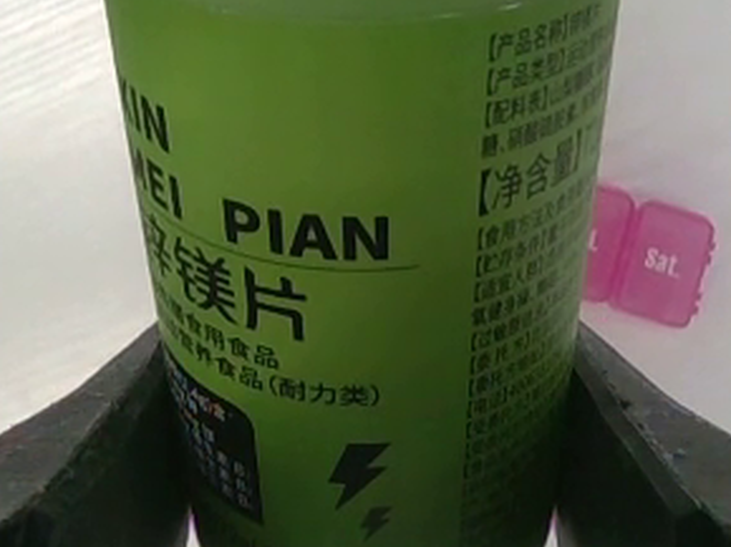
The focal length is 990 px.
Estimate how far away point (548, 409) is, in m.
0.110
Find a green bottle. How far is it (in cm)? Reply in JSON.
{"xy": [364, 31], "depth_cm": 7.3}
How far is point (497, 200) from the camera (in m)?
0.085
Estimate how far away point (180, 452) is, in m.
0.117
